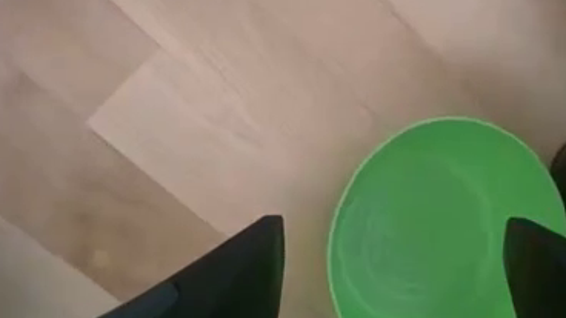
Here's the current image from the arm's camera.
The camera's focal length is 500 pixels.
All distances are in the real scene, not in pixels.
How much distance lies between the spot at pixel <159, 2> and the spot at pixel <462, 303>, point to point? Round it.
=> Around 22cm
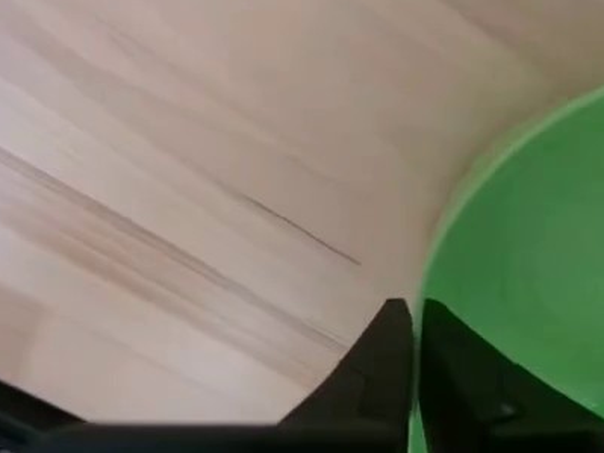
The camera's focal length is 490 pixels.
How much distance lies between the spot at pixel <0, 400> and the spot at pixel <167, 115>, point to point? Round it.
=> Around 13cm
